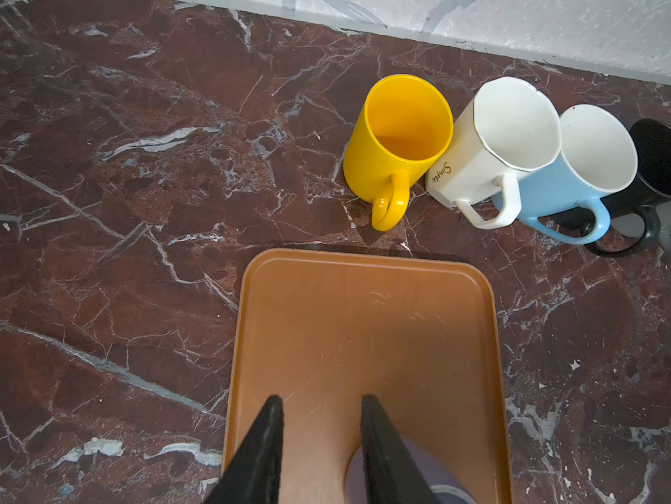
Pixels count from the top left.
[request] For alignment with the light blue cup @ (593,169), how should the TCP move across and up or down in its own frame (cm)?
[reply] The gripper should go 27.7 cm to the right and 3.0 cm up.
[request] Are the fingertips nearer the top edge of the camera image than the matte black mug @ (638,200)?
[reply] No.
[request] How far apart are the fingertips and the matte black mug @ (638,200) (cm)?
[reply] Close to 37.8 cm.
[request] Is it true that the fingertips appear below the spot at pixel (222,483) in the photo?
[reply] No.
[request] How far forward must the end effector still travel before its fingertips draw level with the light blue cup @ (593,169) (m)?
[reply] Around 0.223 m forward.
